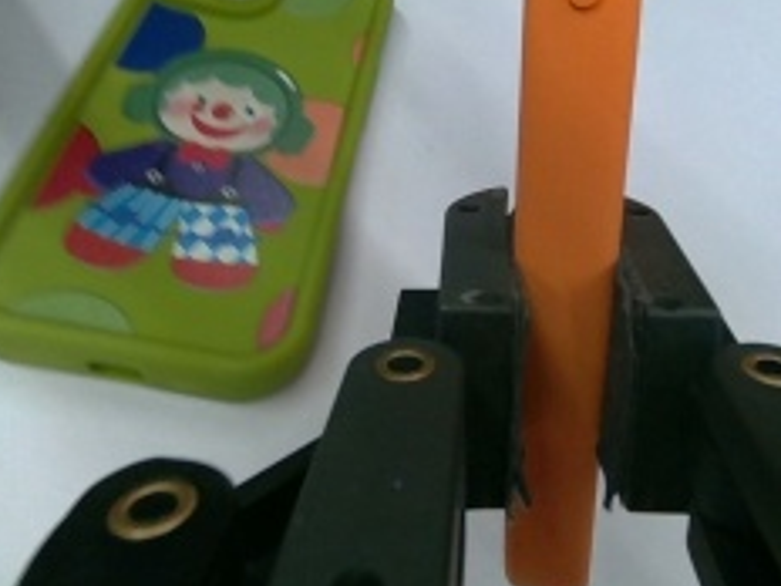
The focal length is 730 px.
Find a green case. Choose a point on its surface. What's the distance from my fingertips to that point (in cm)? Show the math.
Where the fingertips would meet: pixel (531, 251), depth ~ 11.2 cm
Green case: pixel (146, 267), depth ~ 16.2 cm
Forward = object depth - fingertip depth = 16.2 - 11.2 = 5.0 cm
Right of the fingertips ~ -8.2 cm
Down from the fingertips ~ 0.7 cm
Distance = sqrt(forward**2 + right**2 + down**2) = sqrt(5.0**2 + (-8.2)**2 + 0.7**2) = 9.6 cm
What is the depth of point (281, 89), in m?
0.204
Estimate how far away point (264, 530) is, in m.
0.062
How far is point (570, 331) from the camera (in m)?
0.084
